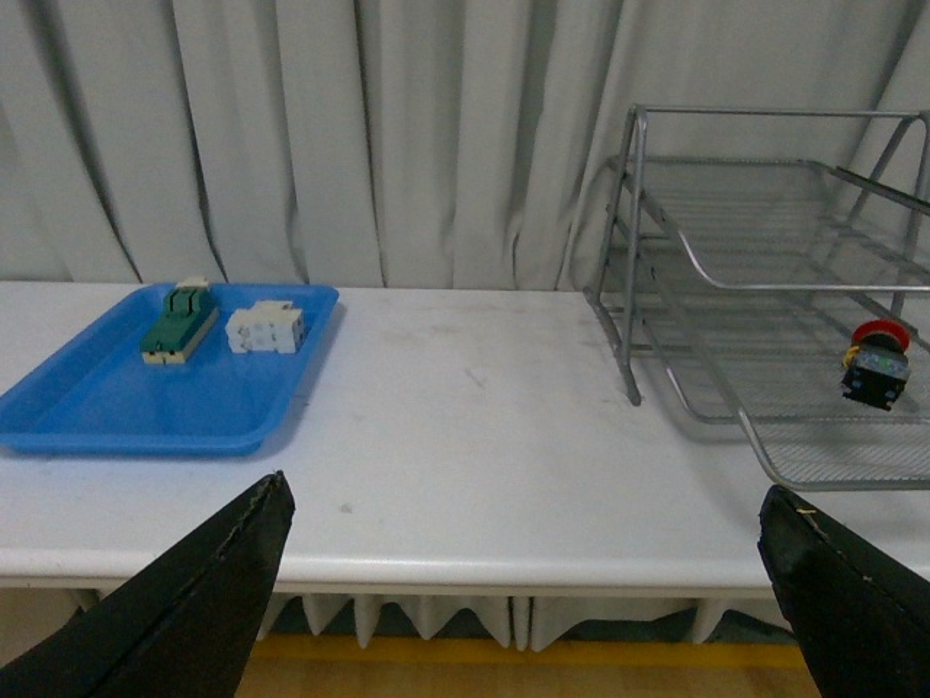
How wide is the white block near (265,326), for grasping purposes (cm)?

It measures about 8.4 centimeters.

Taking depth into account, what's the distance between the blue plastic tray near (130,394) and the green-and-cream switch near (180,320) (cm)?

My estimate is 11.0 centimeters.

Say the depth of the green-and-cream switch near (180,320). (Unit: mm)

Somewhere near 662 millimeters.

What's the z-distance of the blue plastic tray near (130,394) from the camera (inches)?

The blue plastic tray near (130,394) sits about 23.2 inches away.

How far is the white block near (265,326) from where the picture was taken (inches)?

Somewhere near 25.4 inches.

